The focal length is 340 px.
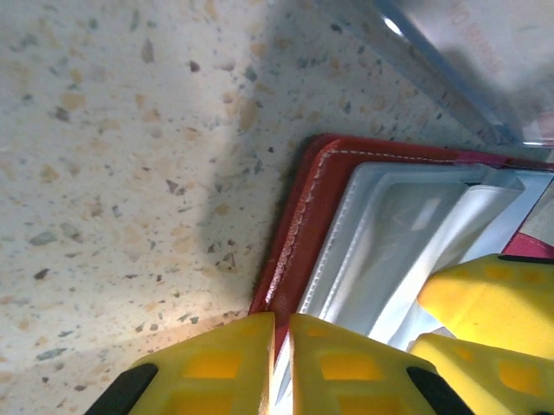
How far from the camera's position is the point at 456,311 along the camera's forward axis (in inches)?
5.47

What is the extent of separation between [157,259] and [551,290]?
0.14 metres

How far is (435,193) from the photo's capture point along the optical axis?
3.84 inches

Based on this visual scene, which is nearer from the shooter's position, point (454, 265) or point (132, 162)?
point (132, 162)

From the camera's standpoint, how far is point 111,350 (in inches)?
2.85

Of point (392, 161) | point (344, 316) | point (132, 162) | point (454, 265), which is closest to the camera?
point (132, 162)

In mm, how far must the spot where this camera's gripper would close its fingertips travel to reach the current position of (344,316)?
25

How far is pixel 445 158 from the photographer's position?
9.7 cm

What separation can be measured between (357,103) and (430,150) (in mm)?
30

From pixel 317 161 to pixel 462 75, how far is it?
0.168 feet

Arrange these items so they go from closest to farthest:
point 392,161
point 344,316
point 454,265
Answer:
1. point 392,161
2. point 344,316
3. point 454,265

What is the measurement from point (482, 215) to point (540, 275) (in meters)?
0.03

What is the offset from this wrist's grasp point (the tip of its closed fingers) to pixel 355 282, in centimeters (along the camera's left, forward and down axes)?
(-2.2, 0.7, -1.2)

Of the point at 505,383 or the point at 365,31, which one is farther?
the point at 505,383

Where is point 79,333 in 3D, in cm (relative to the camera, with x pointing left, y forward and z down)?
(3.9, 6.6, 2.5)

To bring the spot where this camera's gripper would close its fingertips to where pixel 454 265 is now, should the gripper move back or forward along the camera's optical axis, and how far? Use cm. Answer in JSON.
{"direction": "forward", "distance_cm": 5.2}

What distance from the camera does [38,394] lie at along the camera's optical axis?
6.8 centimetres

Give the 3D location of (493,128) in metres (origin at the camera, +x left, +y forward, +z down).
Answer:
(-0.075, 0.116, -0.027)

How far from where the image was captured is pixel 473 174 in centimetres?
10.5

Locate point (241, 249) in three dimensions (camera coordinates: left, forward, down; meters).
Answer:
(0.008, 0.078, 0.010)

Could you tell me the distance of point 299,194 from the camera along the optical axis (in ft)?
0.24

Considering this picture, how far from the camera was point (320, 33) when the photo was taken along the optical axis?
0.06 meters

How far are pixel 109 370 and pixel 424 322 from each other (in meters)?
0.14

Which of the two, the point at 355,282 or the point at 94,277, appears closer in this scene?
the point at 94,277

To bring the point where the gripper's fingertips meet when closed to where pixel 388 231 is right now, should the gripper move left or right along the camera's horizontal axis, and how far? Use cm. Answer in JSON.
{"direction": "right", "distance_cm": 3.0}

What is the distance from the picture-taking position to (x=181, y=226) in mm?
66

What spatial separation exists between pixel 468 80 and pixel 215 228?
0.256ft
